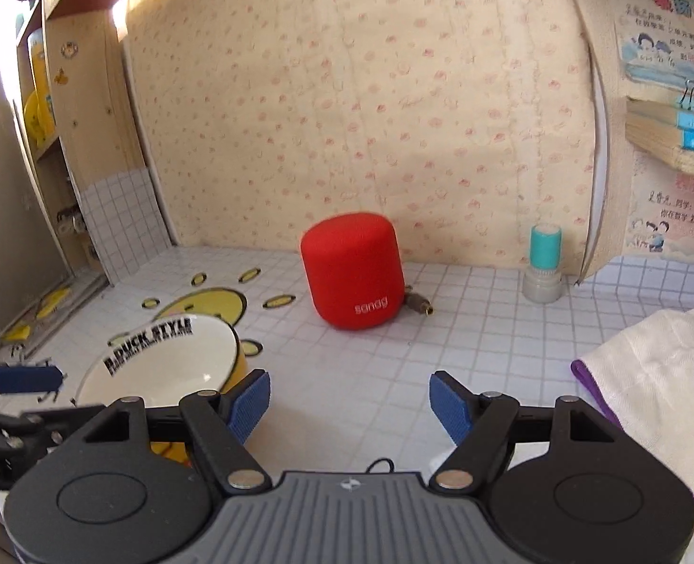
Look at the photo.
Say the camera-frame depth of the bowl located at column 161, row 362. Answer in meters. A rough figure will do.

0.23 m

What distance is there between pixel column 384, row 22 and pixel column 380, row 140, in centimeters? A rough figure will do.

12 cm

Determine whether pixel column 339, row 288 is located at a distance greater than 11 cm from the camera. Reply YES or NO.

YES

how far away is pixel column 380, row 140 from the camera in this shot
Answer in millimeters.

327 mm

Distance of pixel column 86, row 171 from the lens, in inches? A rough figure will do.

16 in

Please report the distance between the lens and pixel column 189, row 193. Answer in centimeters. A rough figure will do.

49 cm

